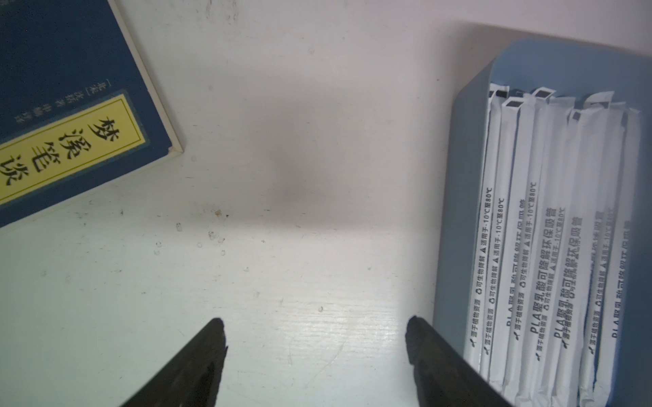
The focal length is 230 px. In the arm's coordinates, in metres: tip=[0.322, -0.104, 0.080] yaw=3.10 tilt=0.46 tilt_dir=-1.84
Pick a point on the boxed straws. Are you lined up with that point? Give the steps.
Boxed straws: pixel (550, 228)
Spot straight below the gripper: (312, 272)
Error right in the picture ≈ 0.185 m
Error up in the picture ≈ 0.027 m
Picture right, in the arm's axes = (cos(yaw), sin(yaw)) = (cos(3.10), sin(3.10)) = (-0.999, 0.042)
Picture up, in the arm's axes = (-sin(yaw), cos(yaw)) = (-0.042, -0.999)
Move = error right × picture right + error up × picture up = 0.185 × (-0.999, 0.042) + 0.027 × (-0.042, -0.999) = (-0.186, -0.019) m
Goal = tip + move = (0.322, -0.104) + (-0.186, -0.019) = (0.136, -0.123) m
Length of the move = √((-0.186)² + (-0.019)²) = 0.187 m
Lined up (within 0.02 m)? 0.187 ≥ 0.02, so no
